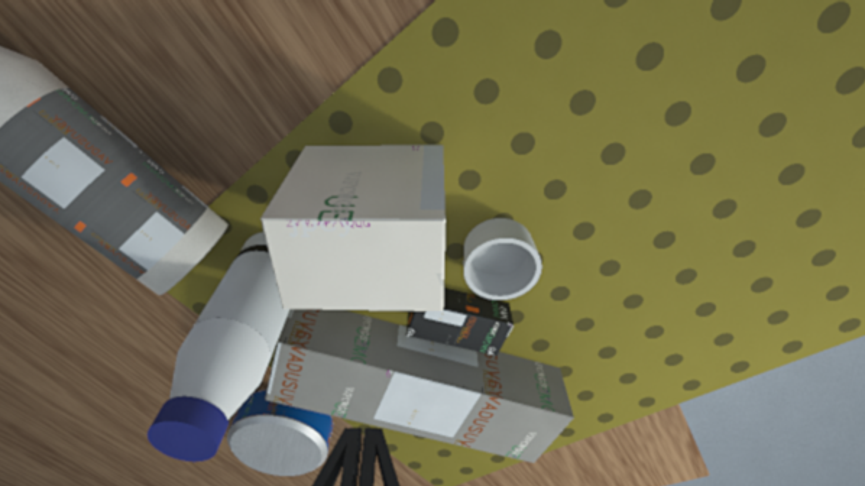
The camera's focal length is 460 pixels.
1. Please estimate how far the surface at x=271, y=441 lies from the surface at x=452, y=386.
Approx. 0.171m.
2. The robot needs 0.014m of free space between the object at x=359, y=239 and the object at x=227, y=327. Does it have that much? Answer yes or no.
Yes.
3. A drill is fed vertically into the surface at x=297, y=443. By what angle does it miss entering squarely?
Approx. 0 deg.
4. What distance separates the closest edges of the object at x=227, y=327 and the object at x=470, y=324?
Approx. 0.078m.
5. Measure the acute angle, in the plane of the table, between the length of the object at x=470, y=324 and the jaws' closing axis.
Approx. 14 deg.
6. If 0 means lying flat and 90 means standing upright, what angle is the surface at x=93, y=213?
Approx. 16 deg.
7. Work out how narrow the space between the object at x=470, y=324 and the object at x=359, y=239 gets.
Approx. 0.046m.
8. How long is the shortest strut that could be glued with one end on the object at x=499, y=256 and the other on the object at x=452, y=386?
Approx. 0.064m.
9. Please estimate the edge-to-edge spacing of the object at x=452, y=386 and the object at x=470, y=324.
Approx. 0.013m.
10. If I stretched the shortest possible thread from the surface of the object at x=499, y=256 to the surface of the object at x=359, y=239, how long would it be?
Approx. 0.018m.
